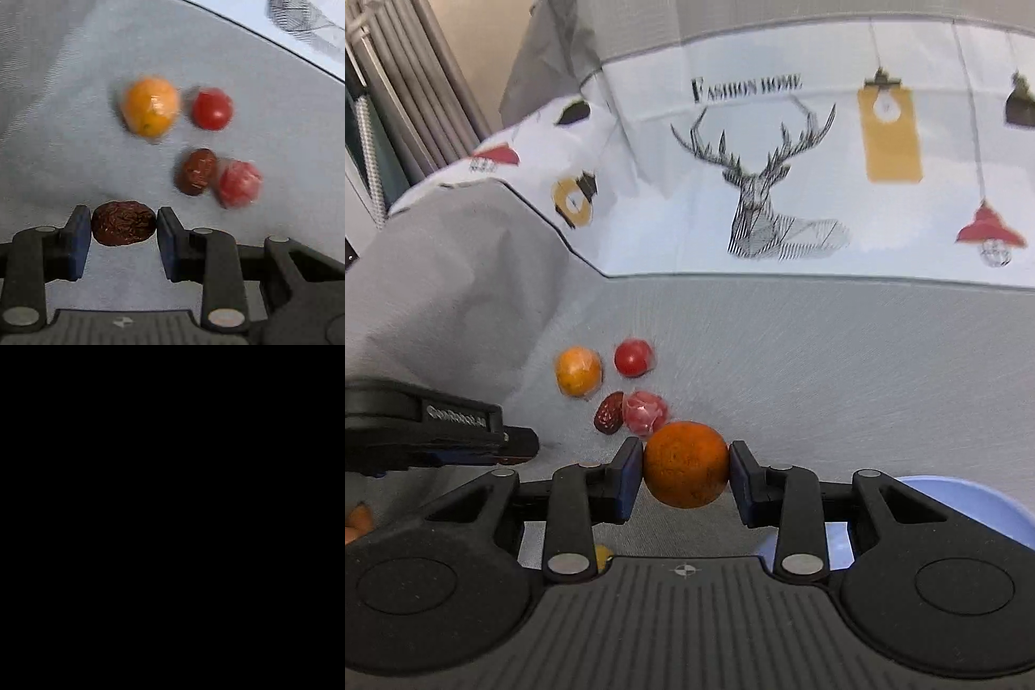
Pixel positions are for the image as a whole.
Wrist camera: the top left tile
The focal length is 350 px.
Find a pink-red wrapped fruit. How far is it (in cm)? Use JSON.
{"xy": [240, 183], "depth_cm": 21.4}
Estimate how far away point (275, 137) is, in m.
0.266
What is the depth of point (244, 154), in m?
0.253
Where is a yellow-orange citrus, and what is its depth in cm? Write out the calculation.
Position in the image: (151, 105)
Opposite edges: (137, 135), (162, 78)
Apparent size = sqrt((162 - 137)^2 + (135 - 78)^2) = 62 px
Actual size ≈ 4.1 cm
Distance = focal length * actual size / apparent size = 350 * 4.1 / 62 = 23.1 cm
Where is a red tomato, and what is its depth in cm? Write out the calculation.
Position in the image: (211, 109)
Opposite edges: (191, 104), (233, 113)
Apparent size = sqrt((233 - 191)^2 + (113 - 104)^2) = 43 px
Actual size ≈ 3.1 cm
Distance = focal length * actual size / apparent size = 350 * 3.1 / 43 = 25.2 cm
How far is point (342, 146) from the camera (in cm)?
27.7
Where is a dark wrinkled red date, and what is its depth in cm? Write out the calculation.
Position in the image: (123, 222)
Opposite edges: (123, 200), (123, 245)
Apparent size = 245 - 200 = 45 px
Actual size ≈ 1.9 cm
Distance = focal length * actual size / apparent size = 350 * 1.9 / 45 = 14.8 cm
